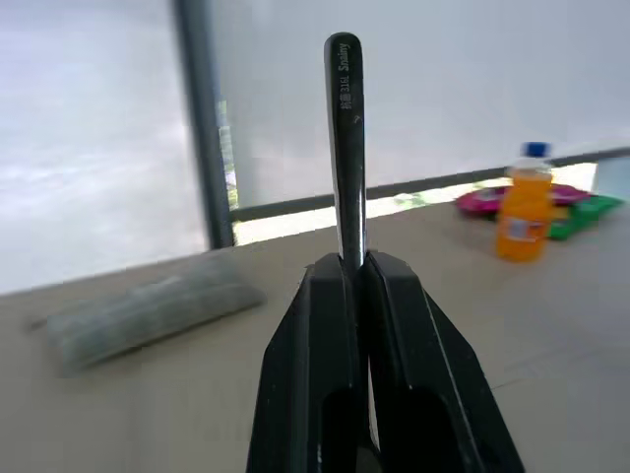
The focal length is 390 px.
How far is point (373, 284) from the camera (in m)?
0.081
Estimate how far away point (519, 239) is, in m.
0.519
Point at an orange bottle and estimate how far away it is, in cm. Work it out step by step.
Location: (526, 212)
Opposite edges: (519, 261), (536, 143)
Size in the image = √((536 − 519)² + (261 − 143)²) = 119 px
True size ≈ 16.0 cm
Depth = focal length × true size ÷ size in the image = 390 × 16.0 ÷ 119 = 52.4 cm
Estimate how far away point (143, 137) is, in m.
0.660
